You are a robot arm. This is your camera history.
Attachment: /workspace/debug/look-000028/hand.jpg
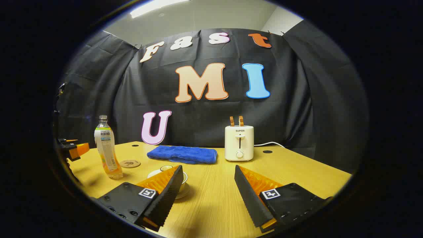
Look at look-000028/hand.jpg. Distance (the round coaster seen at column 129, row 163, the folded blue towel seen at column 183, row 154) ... 248 mm
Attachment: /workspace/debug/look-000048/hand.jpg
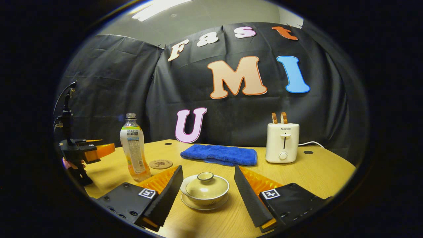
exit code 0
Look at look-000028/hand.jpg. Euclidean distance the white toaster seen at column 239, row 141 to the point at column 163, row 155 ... 340 mm
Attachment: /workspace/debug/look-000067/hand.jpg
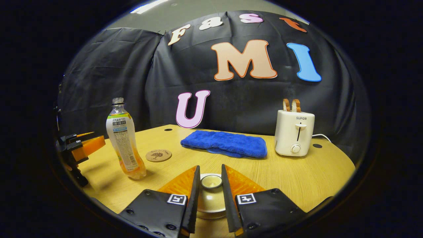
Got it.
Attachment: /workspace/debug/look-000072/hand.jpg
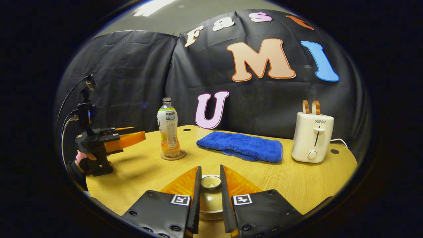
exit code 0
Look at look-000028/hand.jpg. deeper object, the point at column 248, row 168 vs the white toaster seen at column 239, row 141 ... the white toaster seen at column 239, row 141
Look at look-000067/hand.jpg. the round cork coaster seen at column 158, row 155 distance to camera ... 325 mm
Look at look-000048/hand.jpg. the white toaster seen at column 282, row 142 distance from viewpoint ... 316 mm
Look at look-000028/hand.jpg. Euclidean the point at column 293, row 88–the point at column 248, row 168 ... 660 mm
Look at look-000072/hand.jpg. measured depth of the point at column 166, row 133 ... 311 mm
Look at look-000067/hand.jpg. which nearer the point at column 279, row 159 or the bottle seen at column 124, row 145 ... the bottle seen at column 124, row 145
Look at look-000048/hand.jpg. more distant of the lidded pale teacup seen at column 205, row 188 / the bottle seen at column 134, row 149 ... the bottle
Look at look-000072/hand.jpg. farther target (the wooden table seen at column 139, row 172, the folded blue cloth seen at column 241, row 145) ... the folded blue cloth
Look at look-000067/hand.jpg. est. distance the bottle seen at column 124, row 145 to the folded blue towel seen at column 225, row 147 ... 296 mm
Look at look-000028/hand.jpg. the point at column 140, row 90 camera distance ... 798 mm
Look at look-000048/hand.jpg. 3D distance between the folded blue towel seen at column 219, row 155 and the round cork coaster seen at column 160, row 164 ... 244 mm
